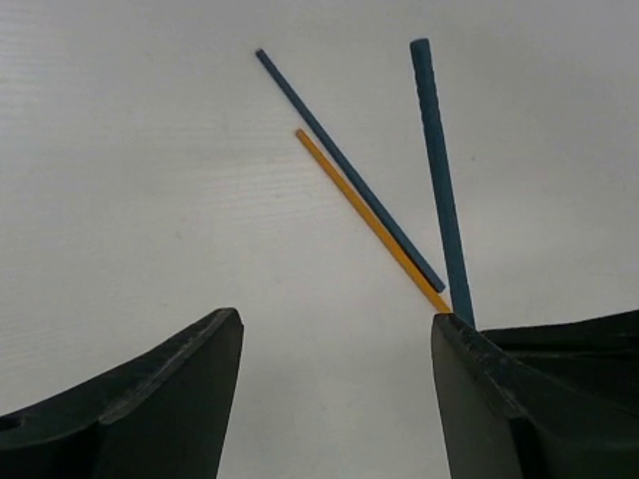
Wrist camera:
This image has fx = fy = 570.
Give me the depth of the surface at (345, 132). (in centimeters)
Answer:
33.2 centimeters
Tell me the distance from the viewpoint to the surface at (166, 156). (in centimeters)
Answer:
28.6 centimeters
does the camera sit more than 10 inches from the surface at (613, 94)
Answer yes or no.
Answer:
yes
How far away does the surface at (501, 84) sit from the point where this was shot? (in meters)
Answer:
0.387 meters
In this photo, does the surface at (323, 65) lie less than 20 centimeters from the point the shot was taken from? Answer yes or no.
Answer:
no
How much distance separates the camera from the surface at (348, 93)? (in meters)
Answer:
0.332 meters
